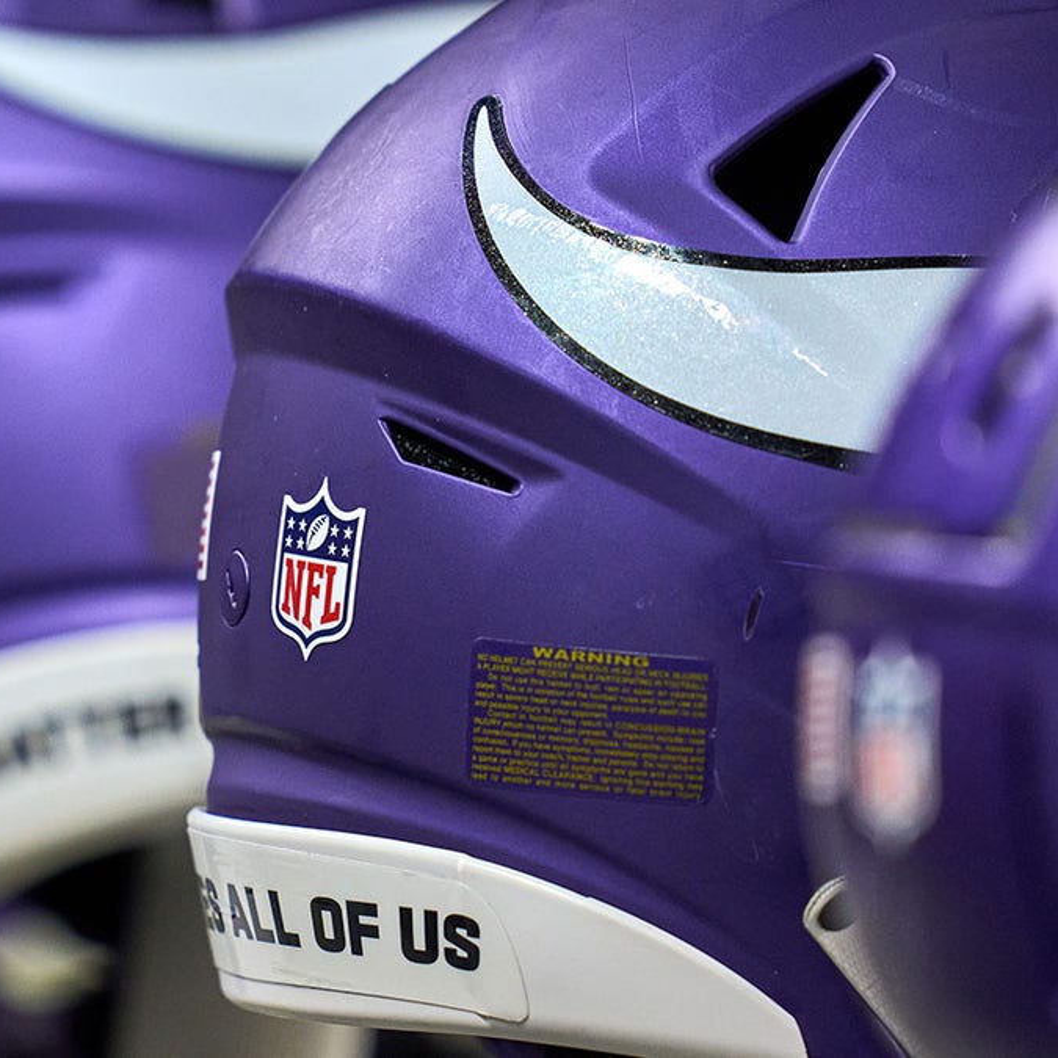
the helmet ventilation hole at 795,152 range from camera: 809 mm
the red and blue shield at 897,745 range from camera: 639 mm
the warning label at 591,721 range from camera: 776 mm
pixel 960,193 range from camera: 774 mm
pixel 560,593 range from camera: 775 mm
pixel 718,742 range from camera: 770 mm
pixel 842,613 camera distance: 650 mm
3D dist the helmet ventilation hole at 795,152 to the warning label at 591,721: 130 mm
